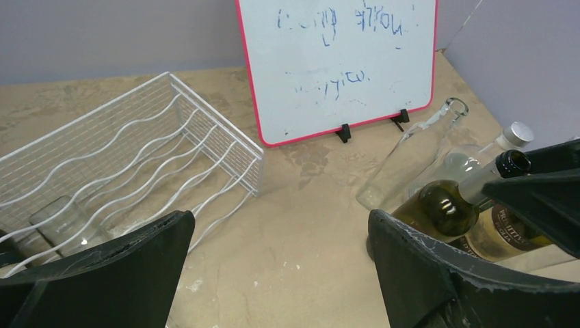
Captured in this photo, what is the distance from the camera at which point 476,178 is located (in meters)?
0.30

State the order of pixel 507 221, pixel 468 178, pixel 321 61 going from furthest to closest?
pixel 321 61, pixel 507 221, pixel 468 178

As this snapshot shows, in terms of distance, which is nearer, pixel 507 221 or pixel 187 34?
pixel 507 221

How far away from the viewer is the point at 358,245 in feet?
1.67

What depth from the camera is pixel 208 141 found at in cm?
52.5

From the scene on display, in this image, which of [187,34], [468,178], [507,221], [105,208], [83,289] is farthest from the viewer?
[187,34]

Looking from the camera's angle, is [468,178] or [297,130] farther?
[297,130]

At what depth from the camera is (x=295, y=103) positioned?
1.807ft

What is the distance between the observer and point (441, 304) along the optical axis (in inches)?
3.02

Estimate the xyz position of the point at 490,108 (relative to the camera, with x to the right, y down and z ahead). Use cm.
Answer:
(53.7, -15.9, 79.6)

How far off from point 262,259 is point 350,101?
348mm

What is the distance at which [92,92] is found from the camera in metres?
0.57

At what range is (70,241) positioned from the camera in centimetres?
41.7

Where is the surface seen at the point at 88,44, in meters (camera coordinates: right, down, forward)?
(-0.383, -0.227, 0.541)

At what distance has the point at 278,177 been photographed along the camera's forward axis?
1.807 ft

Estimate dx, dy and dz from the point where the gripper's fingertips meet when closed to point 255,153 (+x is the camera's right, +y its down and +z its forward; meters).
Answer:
(-0.047, -0.044, 0.263)

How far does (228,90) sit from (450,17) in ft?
2.09

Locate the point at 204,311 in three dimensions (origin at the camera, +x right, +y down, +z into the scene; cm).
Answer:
(-12.7, 20.6, 41.6)

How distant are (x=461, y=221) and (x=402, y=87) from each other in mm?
385

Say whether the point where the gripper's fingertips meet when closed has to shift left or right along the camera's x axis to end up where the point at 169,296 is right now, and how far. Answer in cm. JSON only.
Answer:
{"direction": "left", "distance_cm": 4.4}

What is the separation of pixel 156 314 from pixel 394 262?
92 mm

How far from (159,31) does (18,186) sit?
13.90 inches

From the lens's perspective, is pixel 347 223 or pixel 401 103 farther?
pixel 401 103

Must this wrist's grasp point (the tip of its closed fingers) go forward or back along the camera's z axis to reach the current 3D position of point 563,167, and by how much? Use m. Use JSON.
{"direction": "forward", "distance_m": 0.114}

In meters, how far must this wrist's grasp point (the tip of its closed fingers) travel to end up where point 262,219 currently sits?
0.36

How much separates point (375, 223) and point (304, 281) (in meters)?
0.36

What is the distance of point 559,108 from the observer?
0.65 metres
